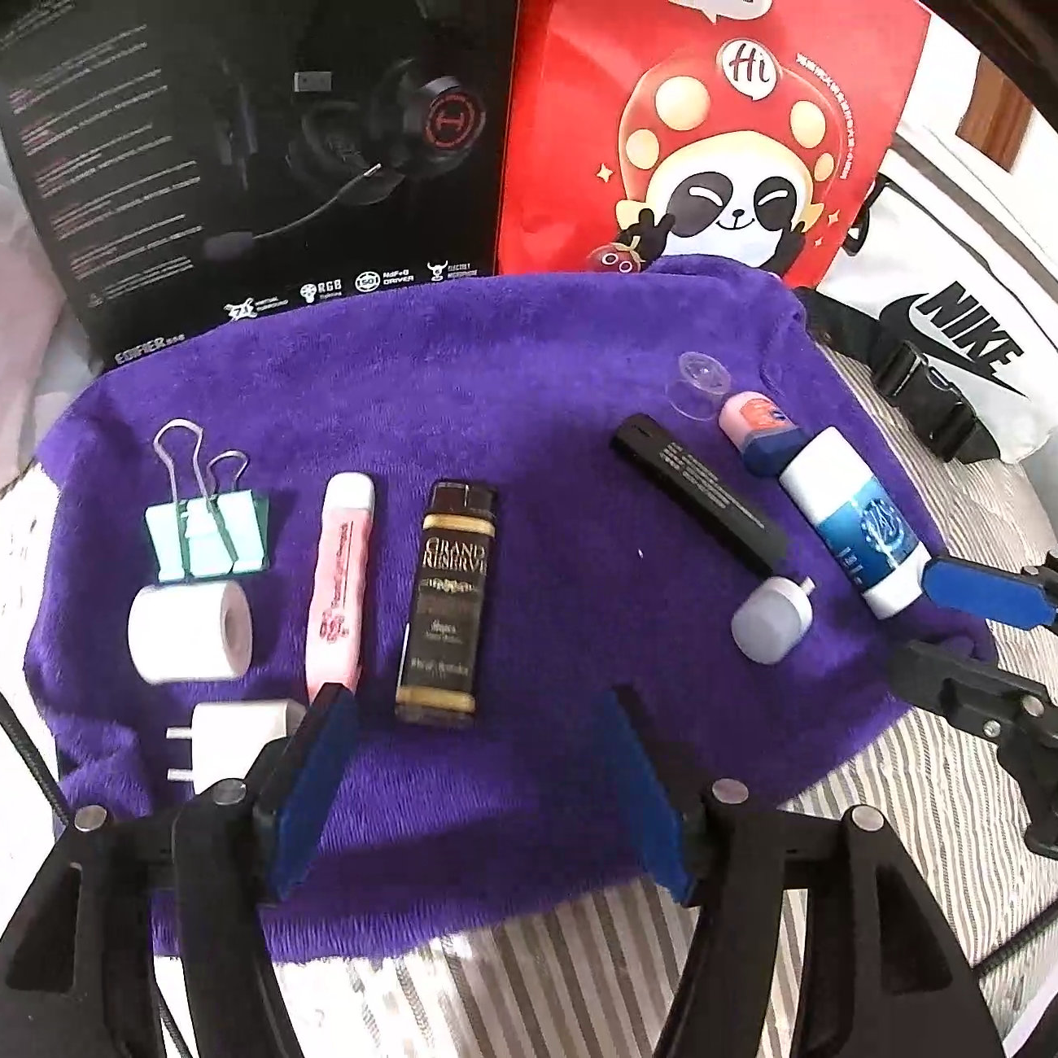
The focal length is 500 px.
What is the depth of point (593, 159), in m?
0.158
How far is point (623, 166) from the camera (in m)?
0.161
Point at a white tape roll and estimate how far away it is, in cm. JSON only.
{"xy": [190, 631], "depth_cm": 12.1}
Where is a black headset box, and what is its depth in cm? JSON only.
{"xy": [257, 163], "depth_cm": 13.6}
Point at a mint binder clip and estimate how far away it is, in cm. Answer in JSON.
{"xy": [207, 537], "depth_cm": 14.9}
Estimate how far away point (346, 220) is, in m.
0.175
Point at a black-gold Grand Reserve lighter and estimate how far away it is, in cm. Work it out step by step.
Position in the image: (448, 601)
Edge pixels: (412, 599), (484, 607)
Size in pixels = √((484 − 412)² + (607 − 599)²) = 72 px
Real size ≈ 2.1 cm
Depth = focal length × real size ÷ size in pixels = 500 × 2.1 ÷ 72 = 14.6 cm
